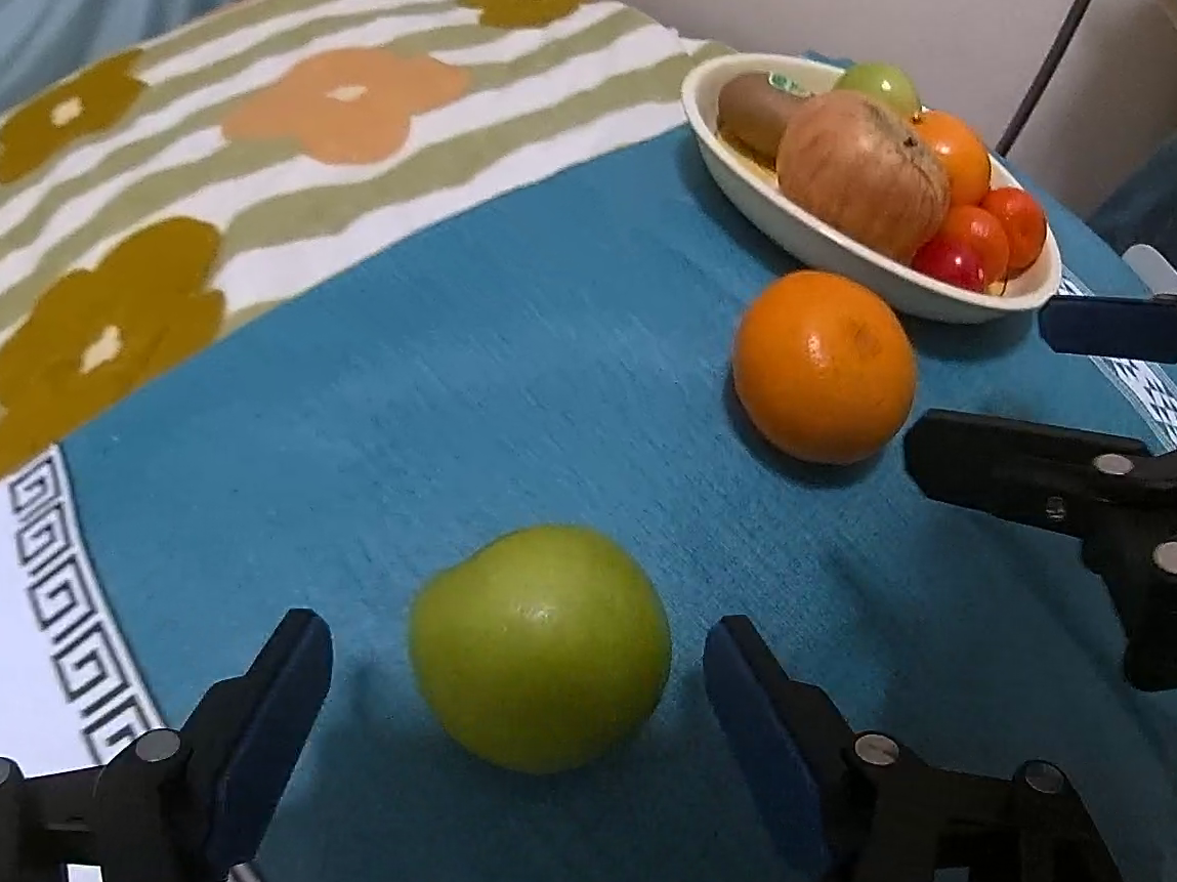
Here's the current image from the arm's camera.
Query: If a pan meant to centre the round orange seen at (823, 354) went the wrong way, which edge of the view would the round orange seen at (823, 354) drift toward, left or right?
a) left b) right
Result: b)
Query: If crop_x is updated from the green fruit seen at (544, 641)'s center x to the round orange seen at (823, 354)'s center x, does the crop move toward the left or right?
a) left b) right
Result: b)
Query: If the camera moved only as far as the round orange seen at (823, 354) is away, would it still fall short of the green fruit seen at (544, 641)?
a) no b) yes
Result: a)
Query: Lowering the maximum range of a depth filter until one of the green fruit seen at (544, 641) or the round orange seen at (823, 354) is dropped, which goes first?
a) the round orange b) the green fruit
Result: a)
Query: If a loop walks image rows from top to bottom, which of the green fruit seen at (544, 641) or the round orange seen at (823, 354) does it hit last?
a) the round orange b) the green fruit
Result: b)
